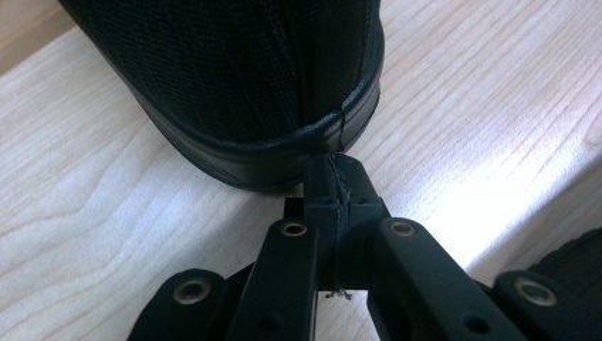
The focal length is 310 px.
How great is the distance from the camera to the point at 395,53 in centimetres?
13.5

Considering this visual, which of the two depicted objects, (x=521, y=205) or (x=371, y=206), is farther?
(x=521, y=205)

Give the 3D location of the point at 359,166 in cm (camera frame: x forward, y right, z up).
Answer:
(9.3, 1.8, 0.1)

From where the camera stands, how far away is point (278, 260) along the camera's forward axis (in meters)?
0.063

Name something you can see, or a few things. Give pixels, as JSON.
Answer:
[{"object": "black shoe", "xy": [242, 91]}]

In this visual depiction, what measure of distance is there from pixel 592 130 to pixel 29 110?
0.238 m

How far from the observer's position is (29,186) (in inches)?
4.90

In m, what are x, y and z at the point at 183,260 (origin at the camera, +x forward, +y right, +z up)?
(0.118, -0.045, -0.034)

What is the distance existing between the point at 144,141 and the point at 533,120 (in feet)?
0.534

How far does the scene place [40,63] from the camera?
136 mm

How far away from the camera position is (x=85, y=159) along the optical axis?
12.7cm

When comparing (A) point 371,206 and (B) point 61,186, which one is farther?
(B) point 61,186

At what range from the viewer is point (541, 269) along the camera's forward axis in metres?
0.113

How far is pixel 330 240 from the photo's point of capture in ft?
0.261

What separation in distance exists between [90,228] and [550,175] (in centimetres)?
18.4

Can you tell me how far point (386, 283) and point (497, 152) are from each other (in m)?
0.088

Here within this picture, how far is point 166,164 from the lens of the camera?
0.126 m
